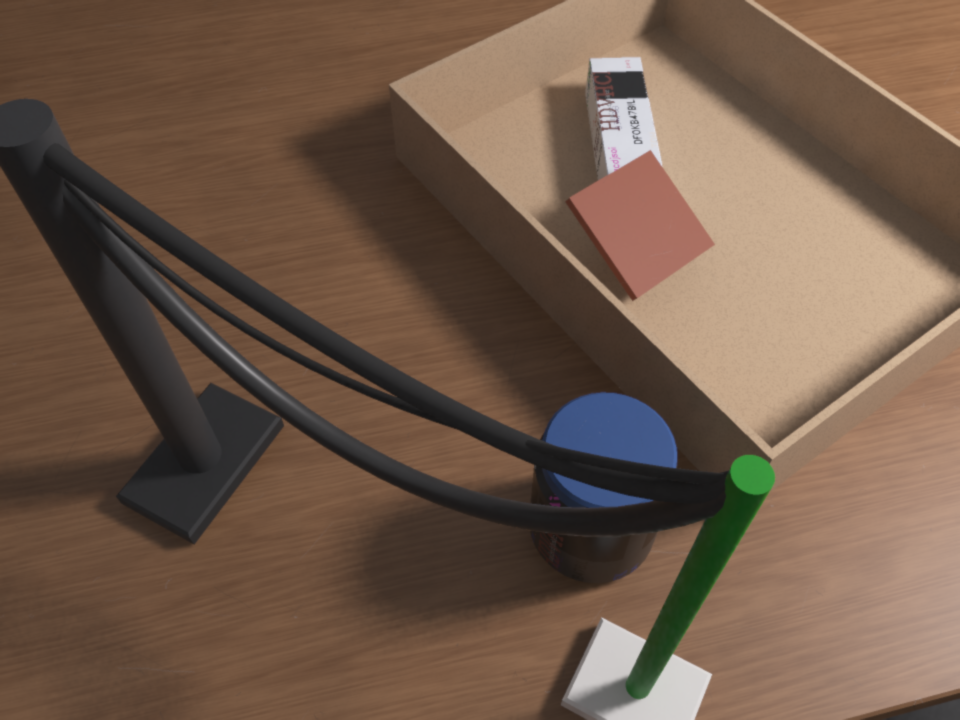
Estimate depth: the tile at (640, 224).
1) 647 millimeters 2) 1228 millimeters
Answer: 1
How far away from the viewer does the surface at (671, 409) sit?
1) 589 millimeters 2) 907 millimeters
Answer: 1
Of the surface at (295, 35) and the surface at (31, 255), which sits deeper in the scene?
1) the surface at (31, 255) 2) the surface at (295, 35)
Answer: 2
Need depth of the surface at (694, 191) from the camera.
1) 256 millimeters 2) 735 millimeters 3) 434 millimeters
Answer: 2
Estimate the distance between the camera and the surface at (314, 239).
1) 399 millimeters 2) 713 millimeters
Answer: 2
